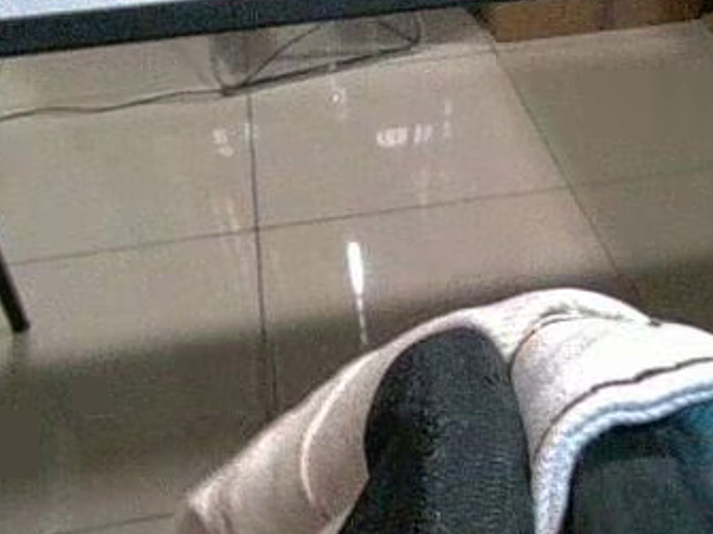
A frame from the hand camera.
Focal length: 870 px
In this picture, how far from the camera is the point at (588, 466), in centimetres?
6.7 cm
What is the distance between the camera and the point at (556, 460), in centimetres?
6.8 cm
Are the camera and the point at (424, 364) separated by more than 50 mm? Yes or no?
Yes
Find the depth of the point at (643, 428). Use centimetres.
7.0 cm
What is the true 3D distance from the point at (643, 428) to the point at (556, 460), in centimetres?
0.8 cm
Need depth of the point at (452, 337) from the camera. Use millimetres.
88 mm
